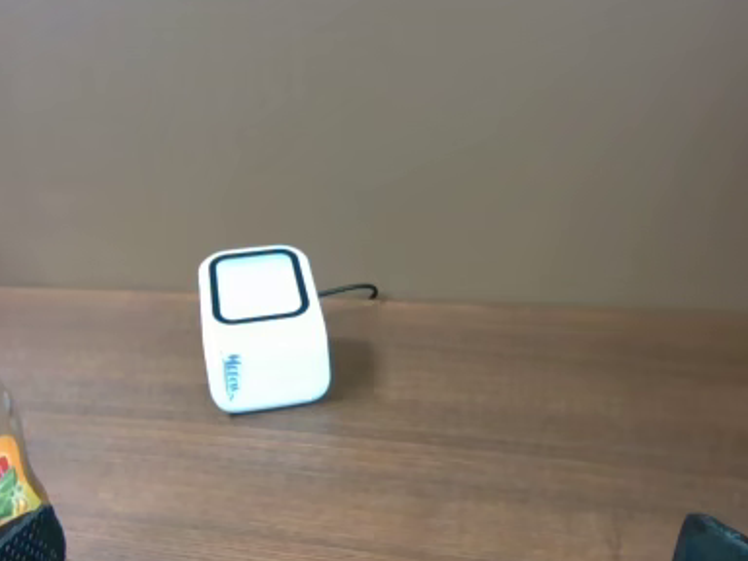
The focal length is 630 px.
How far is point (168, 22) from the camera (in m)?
0.57
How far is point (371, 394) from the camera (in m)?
0.50
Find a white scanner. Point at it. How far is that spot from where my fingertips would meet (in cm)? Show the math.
Where the fingertips would meet: at (366, 544), depth ≈ 9.5 cm
White scanner: at (263, 326), depth ≈ 46.8 cm
Forward = object depth - fingertip depth = 46.8 - 9.5 = 37.3 cm
Right of the fingertips ≈ -7.6 cm
Down from the fingertips ≈ -2.4 cm
Straight-line distance = sqrt(forward^2 + right^2 + down^2) = sqrt(37.3^2 + (-7.6)^2 + (-2.4)^2) = 38.1 cm
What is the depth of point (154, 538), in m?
0.36
